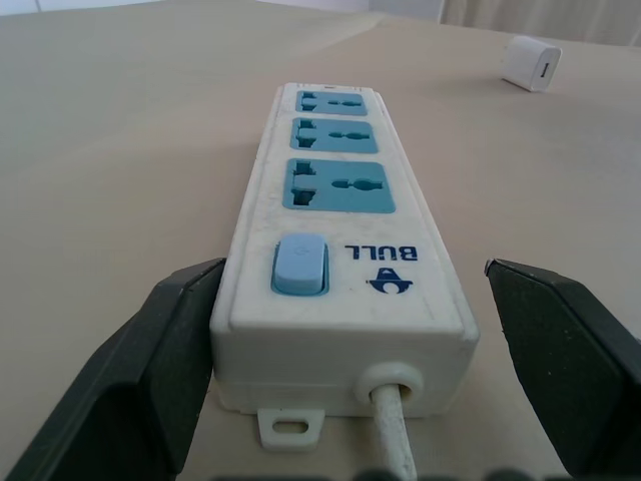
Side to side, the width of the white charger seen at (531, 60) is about 0.045 metres.
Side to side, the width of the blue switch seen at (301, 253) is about 0.011 metres.
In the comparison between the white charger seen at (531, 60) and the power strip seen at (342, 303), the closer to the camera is the power strip.
